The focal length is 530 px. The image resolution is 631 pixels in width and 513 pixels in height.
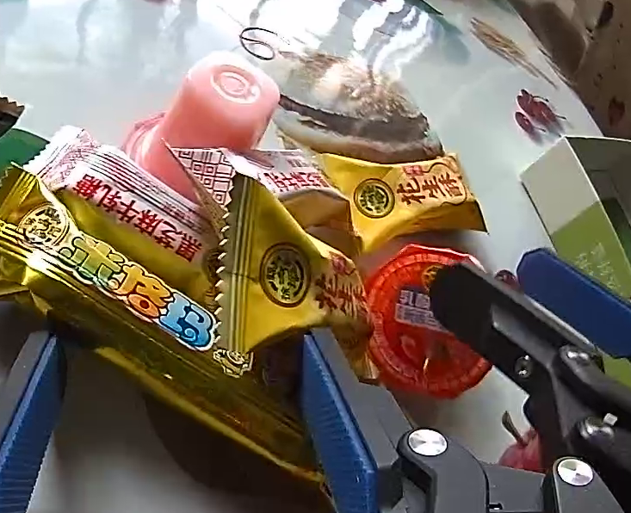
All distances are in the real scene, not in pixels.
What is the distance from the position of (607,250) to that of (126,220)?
9.00 inches

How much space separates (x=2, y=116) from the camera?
4.77 inches

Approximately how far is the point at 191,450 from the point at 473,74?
282 millimetres

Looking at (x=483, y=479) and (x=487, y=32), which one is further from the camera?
(x=487, y=32)

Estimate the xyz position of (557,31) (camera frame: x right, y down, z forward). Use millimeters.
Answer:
(362, -297, 649)

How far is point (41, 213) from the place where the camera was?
0.363 ft

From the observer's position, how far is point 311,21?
24.9 centimetres

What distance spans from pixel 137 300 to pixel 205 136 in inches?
1.98

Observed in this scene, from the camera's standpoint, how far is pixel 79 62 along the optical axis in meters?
0.164

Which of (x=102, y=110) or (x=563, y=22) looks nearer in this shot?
(x=102, y=110)

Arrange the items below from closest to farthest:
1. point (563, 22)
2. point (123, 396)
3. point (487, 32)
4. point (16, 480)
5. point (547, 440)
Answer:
point (16, 480)
point (547, 440)
point (123, 396)
point (487, 32)
point (563, 22)

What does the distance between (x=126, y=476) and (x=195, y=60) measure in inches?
5.99

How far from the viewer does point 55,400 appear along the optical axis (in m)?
0.103

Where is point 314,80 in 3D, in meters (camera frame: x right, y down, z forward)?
(0.002, -0.076, 0.225)

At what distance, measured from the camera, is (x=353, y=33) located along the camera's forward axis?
0.264 meters

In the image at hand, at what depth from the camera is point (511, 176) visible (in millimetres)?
276

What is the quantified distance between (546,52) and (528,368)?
0.415 meters

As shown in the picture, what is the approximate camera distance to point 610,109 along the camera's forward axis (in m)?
0.694

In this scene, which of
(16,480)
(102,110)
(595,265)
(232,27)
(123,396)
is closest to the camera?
(16,480)

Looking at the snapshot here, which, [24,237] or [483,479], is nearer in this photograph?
[483,479]

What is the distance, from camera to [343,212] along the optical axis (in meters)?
0.165

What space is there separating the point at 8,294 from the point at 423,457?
0.091 m

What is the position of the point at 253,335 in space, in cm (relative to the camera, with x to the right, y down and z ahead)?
(-1.3, 1.7, 11.2)
